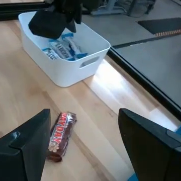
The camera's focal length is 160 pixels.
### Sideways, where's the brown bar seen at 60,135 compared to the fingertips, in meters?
Left 0.031 meters.

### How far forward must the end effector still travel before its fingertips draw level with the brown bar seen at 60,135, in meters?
0.120 meters.

